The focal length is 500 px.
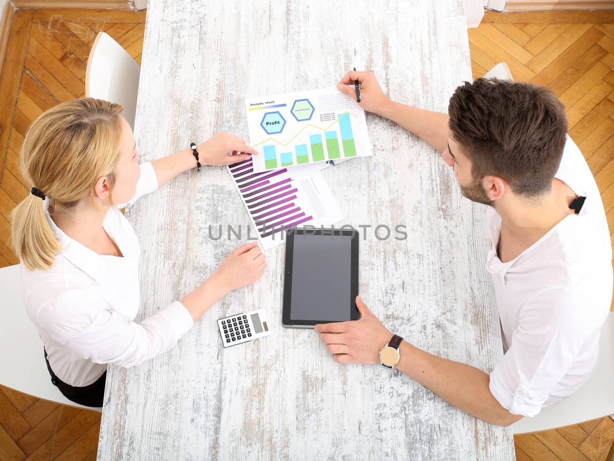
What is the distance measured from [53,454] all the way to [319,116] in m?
1.71

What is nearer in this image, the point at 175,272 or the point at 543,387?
the point at 543,387

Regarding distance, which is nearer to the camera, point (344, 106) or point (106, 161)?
point (106, 161)

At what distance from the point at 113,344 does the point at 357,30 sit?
1.18 metres

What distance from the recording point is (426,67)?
1.56 m

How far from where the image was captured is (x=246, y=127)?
1.50 meters

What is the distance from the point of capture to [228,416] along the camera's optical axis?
121cm

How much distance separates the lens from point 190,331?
130 cm

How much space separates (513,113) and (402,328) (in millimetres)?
584

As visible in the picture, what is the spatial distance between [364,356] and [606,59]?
234 centimetres

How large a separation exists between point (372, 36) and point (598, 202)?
0.83m

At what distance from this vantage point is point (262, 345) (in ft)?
4.19

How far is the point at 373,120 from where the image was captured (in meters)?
1.51

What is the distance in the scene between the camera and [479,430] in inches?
47.3

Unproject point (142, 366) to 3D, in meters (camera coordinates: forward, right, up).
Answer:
(1.26, -0.41, -0.34)

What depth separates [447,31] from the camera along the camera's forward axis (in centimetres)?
159

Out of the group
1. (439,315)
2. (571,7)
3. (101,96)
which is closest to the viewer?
(439,315)

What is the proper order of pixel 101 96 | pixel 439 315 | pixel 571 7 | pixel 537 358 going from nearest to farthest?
pixel 537 358, pixel 439 315, pixel 101 96, pixel 571 7

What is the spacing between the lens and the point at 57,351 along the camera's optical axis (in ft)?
4.62

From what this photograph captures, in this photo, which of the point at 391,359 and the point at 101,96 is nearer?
the point at 391,359

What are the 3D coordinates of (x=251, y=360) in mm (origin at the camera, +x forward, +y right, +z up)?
(1260, -138, -327)

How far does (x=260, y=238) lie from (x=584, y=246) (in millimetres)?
800

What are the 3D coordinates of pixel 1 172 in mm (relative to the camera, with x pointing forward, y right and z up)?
(2496, -1518, 287)
